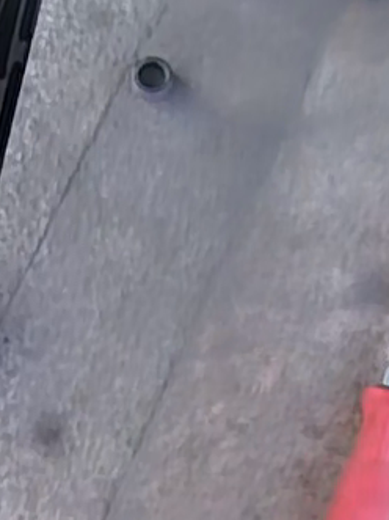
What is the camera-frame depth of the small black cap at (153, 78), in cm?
52.5
